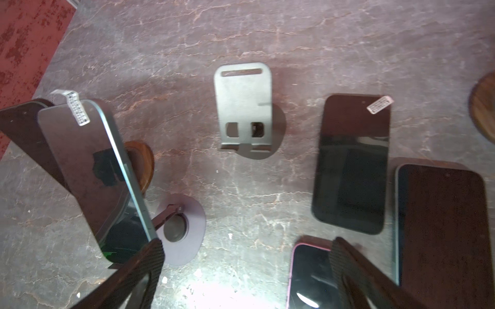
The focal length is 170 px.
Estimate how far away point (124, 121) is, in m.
0.31
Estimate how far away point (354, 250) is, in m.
0.08
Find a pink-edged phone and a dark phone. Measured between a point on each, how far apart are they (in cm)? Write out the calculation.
Pink-edged phone: pixel (313, 292), depth ≈ 17.8 cm
Dark phone: pixel (351, 168), depth ≈ 19.9 cm
Difference in the image plane ≈ 12.8 cm
Depth difference = 19.9 − 17.8 = 2.1 cm
Straight-line distance = √(difference in the image plane² + depth difference²) = √(12.8² + 2.1²) = 13.0 cm
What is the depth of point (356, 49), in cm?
24.0
